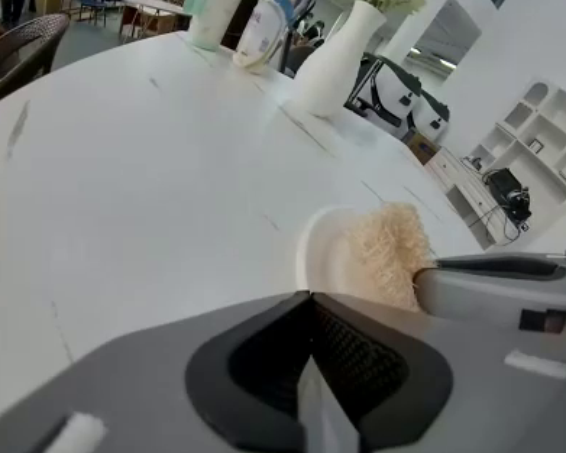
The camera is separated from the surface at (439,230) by 298 millimeters.
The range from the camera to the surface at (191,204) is 135 millimeters.
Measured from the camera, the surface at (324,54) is 276 millimeters away.
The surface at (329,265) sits 156 millimeters from the camera.
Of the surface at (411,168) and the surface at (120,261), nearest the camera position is the surface at (120,261).
